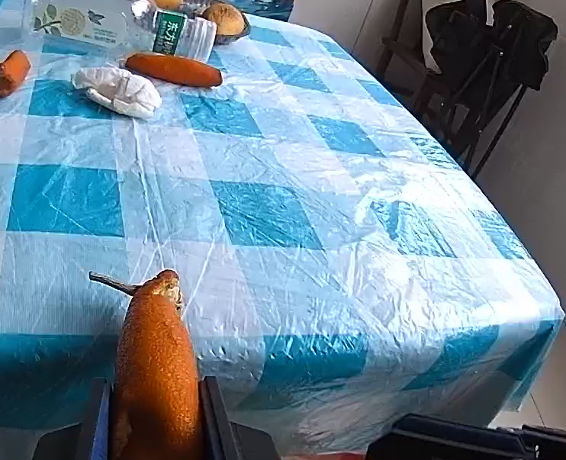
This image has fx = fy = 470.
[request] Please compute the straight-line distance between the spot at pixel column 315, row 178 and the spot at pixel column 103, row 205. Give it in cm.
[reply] 14.6 cm.
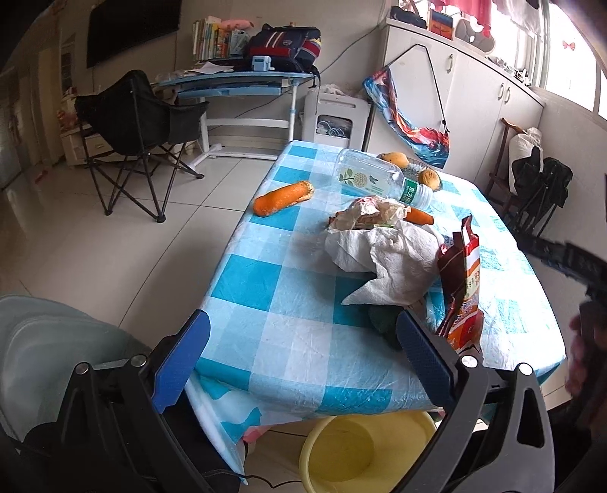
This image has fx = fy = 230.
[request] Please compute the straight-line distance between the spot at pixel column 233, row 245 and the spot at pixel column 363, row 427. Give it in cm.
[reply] 46.0 cm.
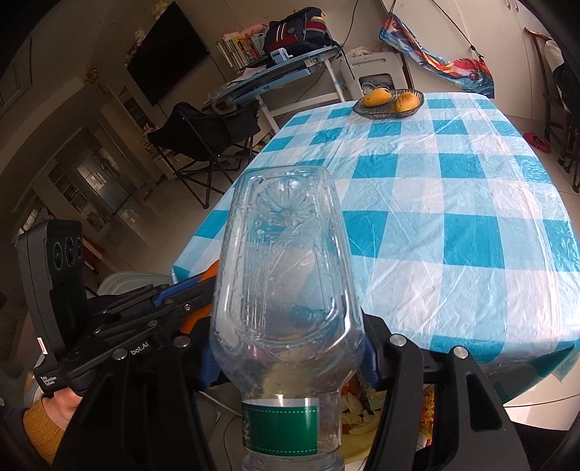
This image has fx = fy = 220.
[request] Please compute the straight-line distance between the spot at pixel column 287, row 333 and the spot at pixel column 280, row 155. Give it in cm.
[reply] 36.3 cm.
